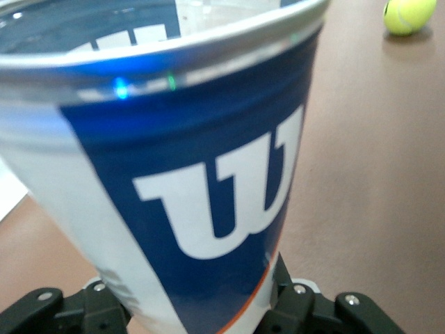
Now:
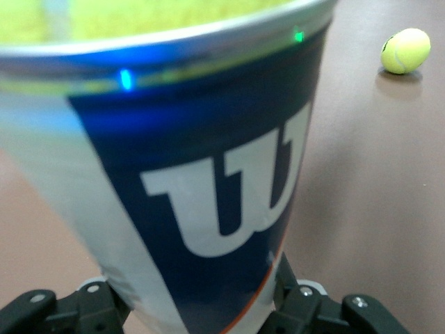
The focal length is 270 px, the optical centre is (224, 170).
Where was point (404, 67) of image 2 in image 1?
[411, 27]
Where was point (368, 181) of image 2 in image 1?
[391, 157]
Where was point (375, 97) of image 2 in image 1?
[384, 65]
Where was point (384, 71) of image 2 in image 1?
[390, 35]
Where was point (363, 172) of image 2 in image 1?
[384, 148]
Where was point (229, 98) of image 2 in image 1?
moved
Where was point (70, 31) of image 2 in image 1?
hidden
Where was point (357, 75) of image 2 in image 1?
[361, 45]
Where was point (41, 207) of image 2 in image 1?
hidden
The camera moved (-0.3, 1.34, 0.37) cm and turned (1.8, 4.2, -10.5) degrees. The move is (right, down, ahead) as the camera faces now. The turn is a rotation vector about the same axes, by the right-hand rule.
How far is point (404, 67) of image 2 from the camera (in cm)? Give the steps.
Match in image 1: (411, 27)
Lens distortion: small
Without the rotation = (411, 27) rotated by (-1.8, -4.2, 10.5) degrees = (401, 76)
Parallax in y = 76 - 67 = 9 px, too small to triangulate
Depth ~ 43.4 cm
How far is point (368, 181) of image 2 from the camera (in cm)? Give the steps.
Match in image 1: (391, 157)
Lens distortion: small
Without the rotation = (391, 157) rotated by (-1.8, -4.2, 10.5) degrees = (364, 193)
Parallax in y = 193 - 181 = 12 px
Pixels from centre = 193 - 170 = 23 px
Depth = (focal length * move down - pixels from centre * move ahead) / parallax = (270 * 1.34 - 23 * 0.37) / 12 = (361.8 - 8.51) / 12 = 353.29 / 12 = 29.4 cm
